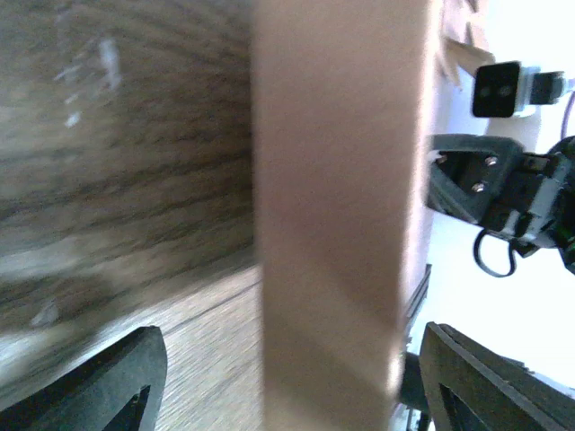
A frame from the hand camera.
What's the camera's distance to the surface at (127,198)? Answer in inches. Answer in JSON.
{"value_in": 3.9}
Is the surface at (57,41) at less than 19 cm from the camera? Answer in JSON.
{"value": true}
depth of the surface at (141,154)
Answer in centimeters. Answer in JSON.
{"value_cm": 10.0}
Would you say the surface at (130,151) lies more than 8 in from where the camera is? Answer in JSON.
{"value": false}
